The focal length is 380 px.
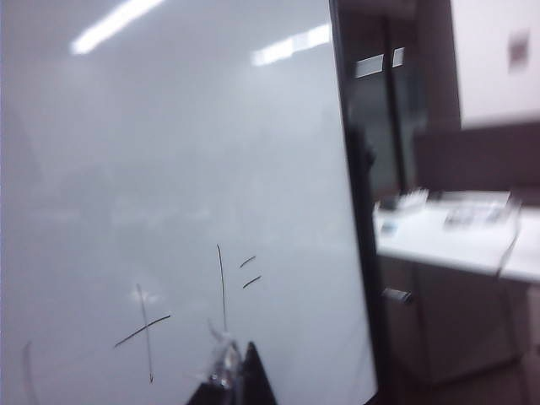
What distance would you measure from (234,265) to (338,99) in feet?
1.025

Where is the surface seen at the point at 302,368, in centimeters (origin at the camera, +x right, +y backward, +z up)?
(3.6, -55.4, -23.8)

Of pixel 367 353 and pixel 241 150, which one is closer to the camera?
pixel 241 150

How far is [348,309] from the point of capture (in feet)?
2.046

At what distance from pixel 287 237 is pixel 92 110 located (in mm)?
287

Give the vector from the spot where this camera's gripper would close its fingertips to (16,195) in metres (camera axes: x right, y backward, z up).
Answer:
(-0.212, -0.231, 0.045)

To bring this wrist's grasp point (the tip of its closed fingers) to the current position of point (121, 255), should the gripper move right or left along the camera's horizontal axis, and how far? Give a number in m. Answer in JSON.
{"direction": "left", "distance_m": 0.146}

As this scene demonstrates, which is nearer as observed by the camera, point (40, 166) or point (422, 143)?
point (40, 166)

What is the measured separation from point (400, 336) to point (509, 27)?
61.10 inches

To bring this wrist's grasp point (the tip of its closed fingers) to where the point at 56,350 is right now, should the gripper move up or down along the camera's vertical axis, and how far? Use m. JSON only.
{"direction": "down", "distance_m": 0.095}

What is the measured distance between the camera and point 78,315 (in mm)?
359

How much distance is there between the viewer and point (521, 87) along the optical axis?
1848mm

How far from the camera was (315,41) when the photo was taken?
571 millimetres

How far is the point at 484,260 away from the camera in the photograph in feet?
3.238

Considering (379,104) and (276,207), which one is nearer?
(276,207)

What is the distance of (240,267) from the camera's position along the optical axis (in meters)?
0.480

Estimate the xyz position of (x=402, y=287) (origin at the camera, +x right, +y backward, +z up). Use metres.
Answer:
(0.529, -1.616, -0.353)

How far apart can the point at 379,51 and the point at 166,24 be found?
8.344 feet

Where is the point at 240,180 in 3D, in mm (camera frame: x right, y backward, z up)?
(-47, -480, 29)

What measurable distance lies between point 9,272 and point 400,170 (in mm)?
2931

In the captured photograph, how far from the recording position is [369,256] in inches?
25.33

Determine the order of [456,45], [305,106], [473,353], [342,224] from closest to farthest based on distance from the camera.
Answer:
[305,106], [342,224], [473,353], [456,45]

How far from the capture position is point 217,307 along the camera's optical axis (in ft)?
1.504

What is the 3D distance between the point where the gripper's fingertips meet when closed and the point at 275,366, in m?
0.463

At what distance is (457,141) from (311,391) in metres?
1.293

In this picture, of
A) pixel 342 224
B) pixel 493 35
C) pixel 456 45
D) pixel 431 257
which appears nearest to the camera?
pixel 342 224

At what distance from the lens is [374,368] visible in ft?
2.217
